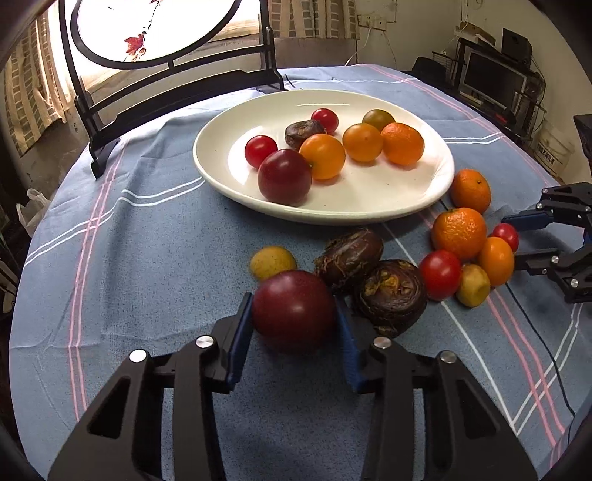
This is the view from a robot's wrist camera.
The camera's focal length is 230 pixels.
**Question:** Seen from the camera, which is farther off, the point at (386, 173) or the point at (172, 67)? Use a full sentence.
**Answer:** For the point at (386, 173) versus the point at (172, 67), the deeper object is the point at (172, 67).

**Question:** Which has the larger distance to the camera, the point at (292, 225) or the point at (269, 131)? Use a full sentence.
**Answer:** Between the point at (292, 225) and the point at (269, 131), the one lying at greater depth is the point at (269, 131).

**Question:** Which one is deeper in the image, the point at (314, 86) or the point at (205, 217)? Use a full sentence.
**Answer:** As for the point at (205, 217) and the point at (314, 86), the farther away is the point at (314, 86).

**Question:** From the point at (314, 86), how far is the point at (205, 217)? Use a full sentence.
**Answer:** Going straight from the point at (314, 86) to the point at (205, 217) covers 15.3 in.

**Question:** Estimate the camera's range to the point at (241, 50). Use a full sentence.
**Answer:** Relative to the camera, the point at (241, 50) sits at a depth of 10.9 in.

